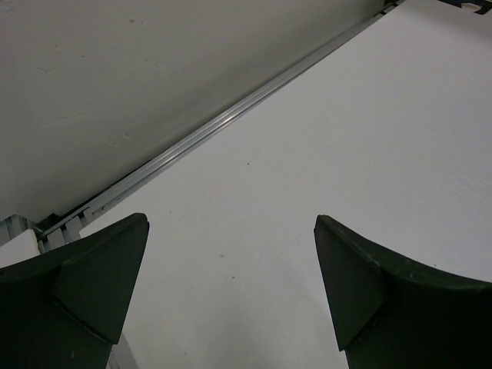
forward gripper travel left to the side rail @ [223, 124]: 27.8 centimetres.
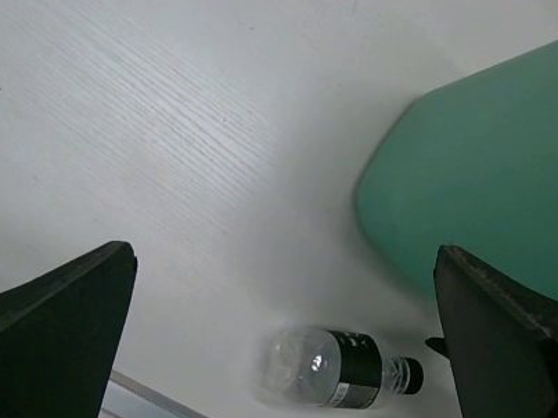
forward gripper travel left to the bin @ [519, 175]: 12.9 centimetres.
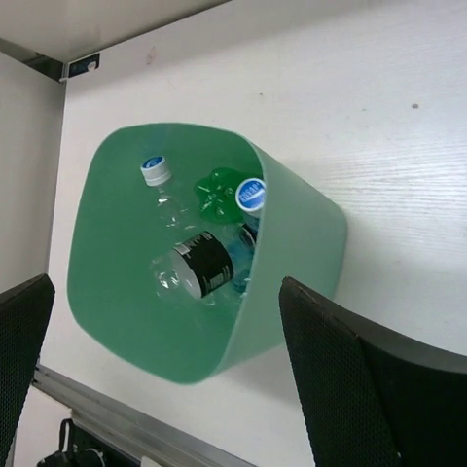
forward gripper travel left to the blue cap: 15.4 centimetres.
